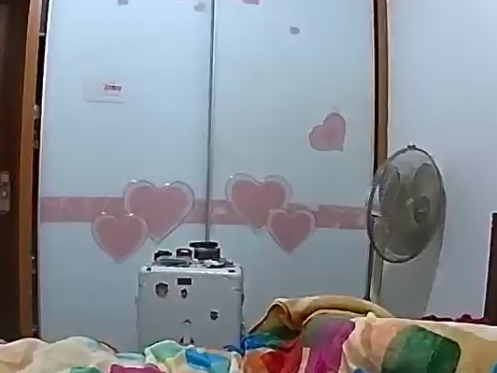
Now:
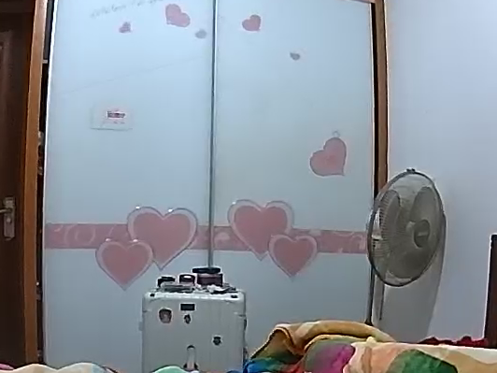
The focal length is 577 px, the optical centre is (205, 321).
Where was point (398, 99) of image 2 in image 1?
[398, 75]
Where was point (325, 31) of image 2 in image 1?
[325, 6]
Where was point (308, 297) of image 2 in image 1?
[306, 273]
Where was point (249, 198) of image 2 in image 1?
[247, 173]
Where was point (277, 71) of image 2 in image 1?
[276, 45]
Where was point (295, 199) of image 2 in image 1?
[293, 174]
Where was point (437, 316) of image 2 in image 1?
[436, 293]
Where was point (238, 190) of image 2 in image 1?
[236, 164]
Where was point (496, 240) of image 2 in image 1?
out of view
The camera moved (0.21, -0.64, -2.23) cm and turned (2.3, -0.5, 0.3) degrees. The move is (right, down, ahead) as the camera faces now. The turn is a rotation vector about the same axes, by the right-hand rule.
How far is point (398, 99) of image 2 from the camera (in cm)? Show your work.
In image 1: (398, 75)
Lens distortion: too large to triangulate
Estimated depth ≈ 233.7 cm
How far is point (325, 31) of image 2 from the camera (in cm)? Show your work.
In image 1: (325, 6)
Lens distortion: too large to triangulate
Estimated depth ≈ 231.5 cm
